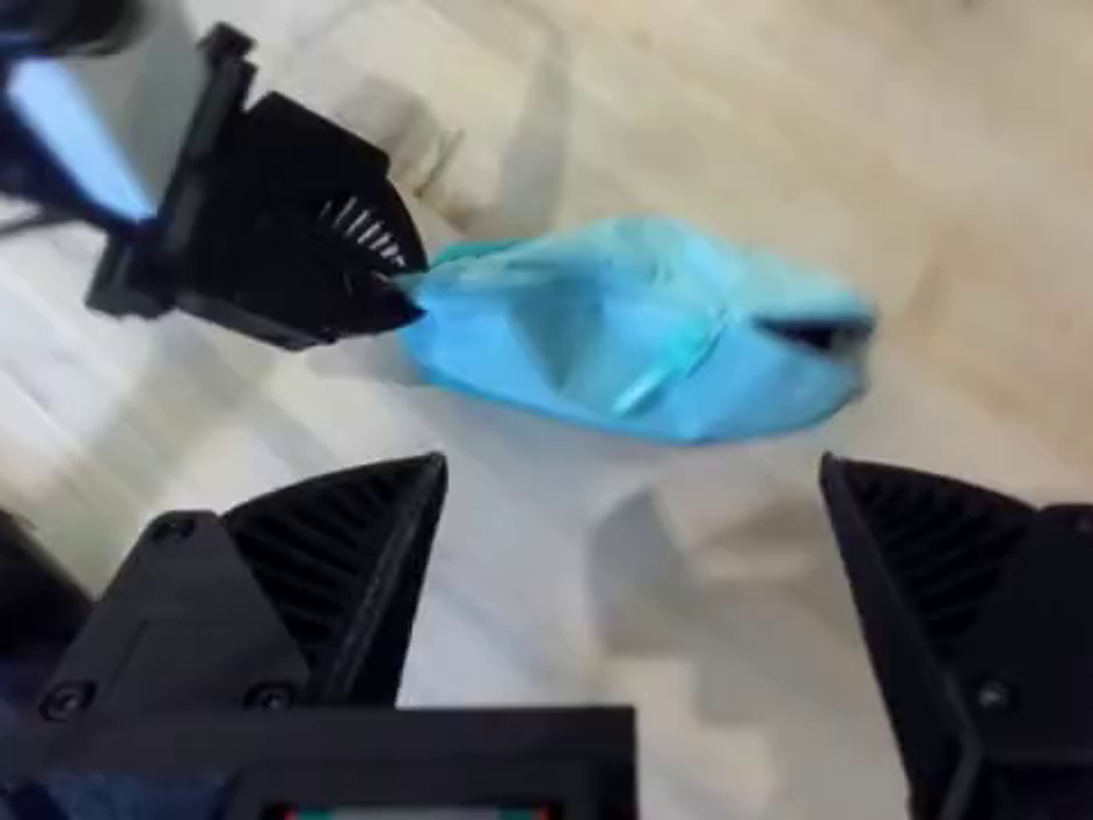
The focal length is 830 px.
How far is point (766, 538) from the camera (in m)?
0.410
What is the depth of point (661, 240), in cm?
37.3
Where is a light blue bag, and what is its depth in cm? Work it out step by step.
Position in the image: (640, 329)
Edges: (406, 280), (860, 366)
Apparent size = √((860 − 406)² + (366 − 280)²) = 462 px
Actual size ≈ 19.9 cm
Depth = focal length × actual size / apparent size = 830 × 19.9 / 462 = 35.8 cm
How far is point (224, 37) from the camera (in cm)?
30.1
